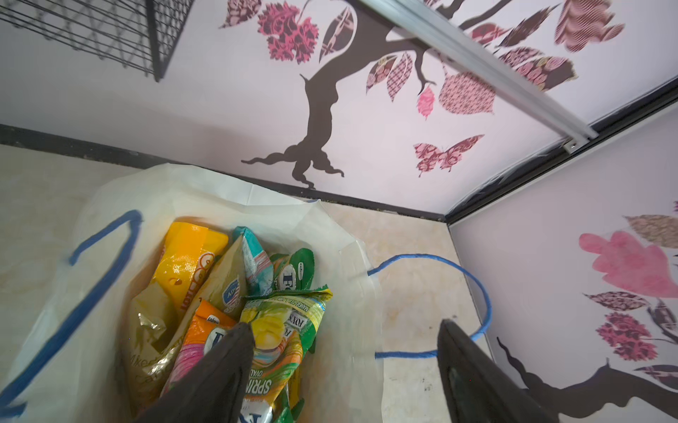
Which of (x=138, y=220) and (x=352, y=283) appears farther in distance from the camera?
(x=352, y=283)

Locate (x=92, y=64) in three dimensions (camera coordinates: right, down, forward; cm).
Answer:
(-36.1, -18.3, 34.0)

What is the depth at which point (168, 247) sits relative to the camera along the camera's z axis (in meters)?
0.280

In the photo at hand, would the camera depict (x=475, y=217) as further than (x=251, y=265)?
Yes

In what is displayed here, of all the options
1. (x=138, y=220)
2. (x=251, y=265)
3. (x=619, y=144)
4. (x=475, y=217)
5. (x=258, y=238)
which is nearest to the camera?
(x=138, y=220)

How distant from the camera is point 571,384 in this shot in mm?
565

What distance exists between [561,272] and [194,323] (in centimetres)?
80.5

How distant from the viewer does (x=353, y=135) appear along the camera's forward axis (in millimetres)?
529

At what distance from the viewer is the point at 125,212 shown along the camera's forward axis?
20.0cm

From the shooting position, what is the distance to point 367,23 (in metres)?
0.346

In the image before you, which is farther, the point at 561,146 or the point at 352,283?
the point at 561,146

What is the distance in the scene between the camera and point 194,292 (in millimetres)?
290

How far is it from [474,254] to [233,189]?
82.6 cm

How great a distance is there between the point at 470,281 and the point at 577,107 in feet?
1.756

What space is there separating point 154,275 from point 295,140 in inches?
13.27

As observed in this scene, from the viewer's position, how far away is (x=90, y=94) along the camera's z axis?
37.2cm

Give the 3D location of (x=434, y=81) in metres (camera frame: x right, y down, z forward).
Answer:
(0.171, -0.209, 0.442)

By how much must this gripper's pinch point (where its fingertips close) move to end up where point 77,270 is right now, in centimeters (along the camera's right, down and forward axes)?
(-18.8, -0.4, 7.4)

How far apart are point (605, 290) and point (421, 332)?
1.383ft

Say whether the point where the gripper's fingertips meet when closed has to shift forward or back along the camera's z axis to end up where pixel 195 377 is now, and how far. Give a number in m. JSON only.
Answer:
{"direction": "back", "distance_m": 0.029}

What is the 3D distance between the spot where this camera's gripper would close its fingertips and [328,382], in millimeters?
224

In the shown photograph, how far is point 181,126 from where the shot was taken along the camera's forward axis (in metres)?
0.442

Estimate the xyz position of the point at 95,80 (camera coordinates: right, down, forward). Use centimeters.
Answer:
(-37.4, -16.9, 35.7)

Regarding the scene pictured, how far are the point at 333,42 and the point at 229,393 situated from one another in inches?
15.85

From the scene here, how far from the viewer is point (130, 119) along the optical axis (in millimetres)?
415

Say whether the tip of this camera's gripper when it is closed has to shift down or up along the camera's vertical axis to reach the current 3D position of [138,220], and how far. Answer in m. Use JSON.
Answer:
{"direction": "up", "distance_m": 0.033}

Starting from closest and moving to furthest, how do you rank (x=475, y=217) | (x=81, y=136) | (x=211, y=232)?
(x=211, y=232)
(x=81, y=136)
(x=475, y=217)
